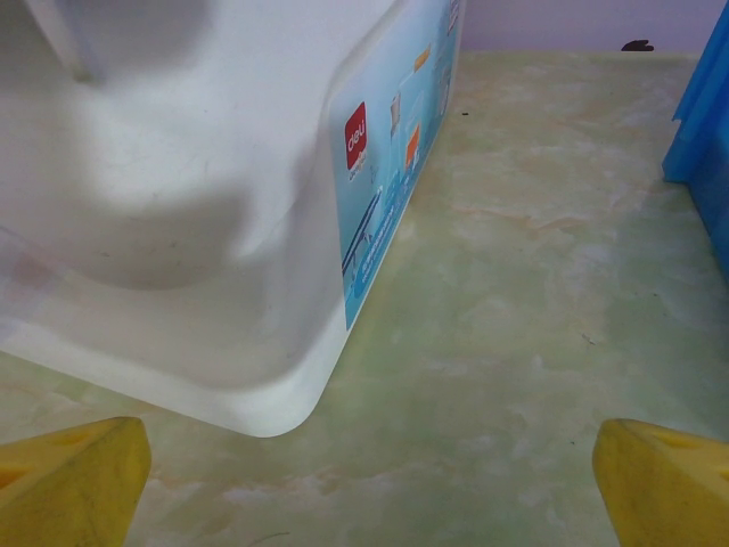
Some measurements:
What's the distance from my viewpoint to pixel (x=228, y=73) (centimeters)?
approximately 6.6 centimeters
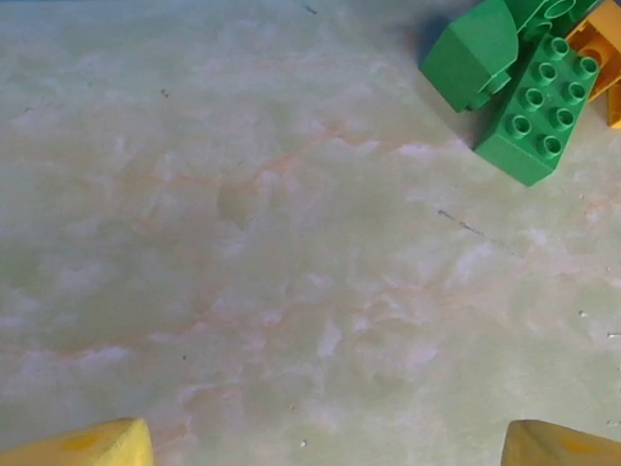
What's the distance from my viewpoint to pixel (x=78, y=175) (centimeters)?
approximately 19.6 centimeters
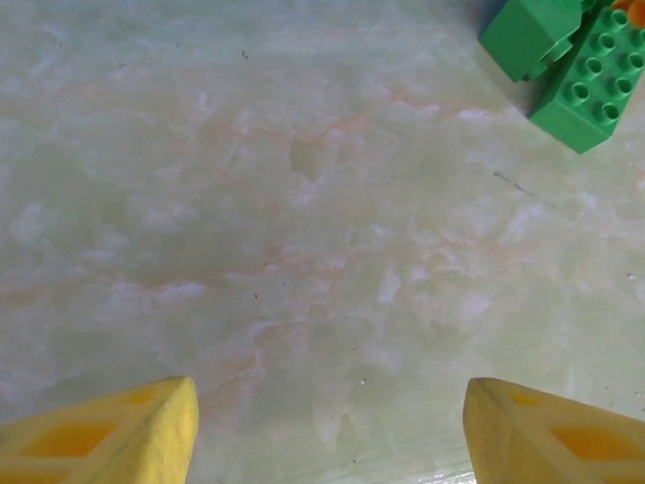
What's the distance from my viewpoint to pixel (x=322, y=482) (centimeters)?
approximately 16.0 centimeters
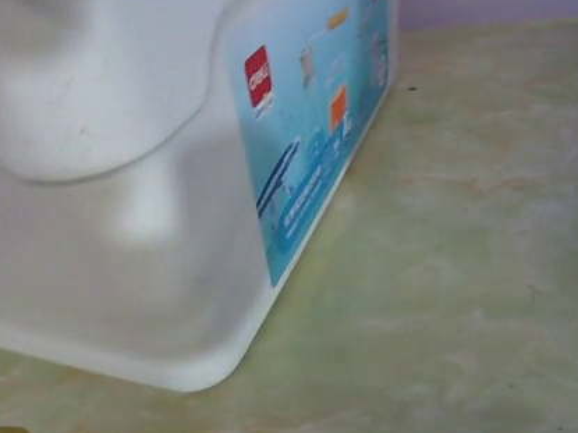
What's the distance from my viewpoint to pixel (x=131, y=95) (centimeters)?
approximately 12.4 centimeters
